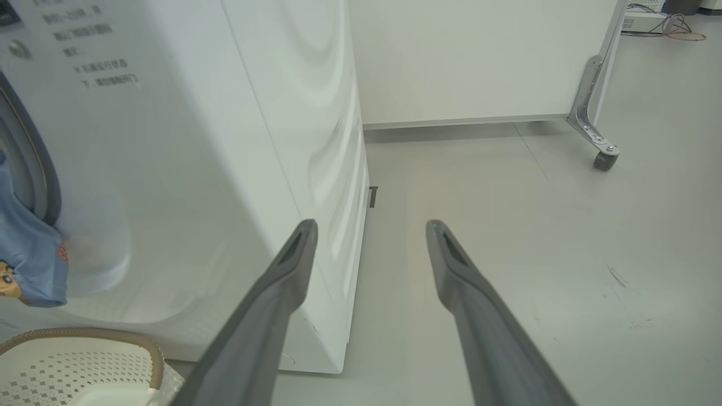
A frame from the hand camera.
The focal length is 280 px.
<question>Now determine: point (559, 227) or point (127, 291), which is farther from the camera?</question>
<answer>Of the two, point (559, 227) and point (127, 291), the farther is point (559, 227).</answer>
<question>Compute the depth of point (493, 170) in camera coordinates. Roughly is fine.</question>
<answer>The depth at point (493, 170) is 724 millimetres.</answer>
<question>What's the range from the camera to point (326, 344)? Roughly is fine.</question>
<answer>Seen from the camera, point (326, 344) lies at a depth of 310 millimetres.</answer>
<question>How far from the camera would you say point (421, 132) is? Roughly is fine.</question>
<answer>The depth of point (421, 132) is 949 millimetres.</answer>
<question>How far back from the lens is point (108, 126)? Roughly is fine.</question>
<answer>From the lens, point (108, 126) is about 127 millimetres away.</answer>
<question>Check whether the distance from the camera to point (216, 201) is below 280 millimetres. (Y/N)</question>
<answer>Y</answer>
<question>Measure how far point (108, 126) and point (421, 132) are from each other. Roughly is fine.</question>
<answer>Point (421, 132) lies at a distance from point (108, 126) of about 931 millimetres.</answer>
